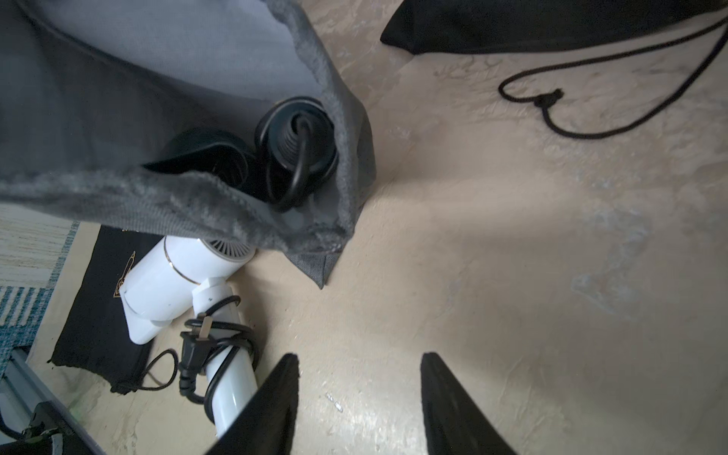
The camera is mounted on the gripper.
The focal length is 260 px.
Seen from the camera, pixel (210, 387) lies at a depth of 201 mm.
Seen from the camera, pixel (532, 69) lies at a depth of 196 mm.
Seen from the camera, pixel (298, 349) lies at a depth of 225 mm.
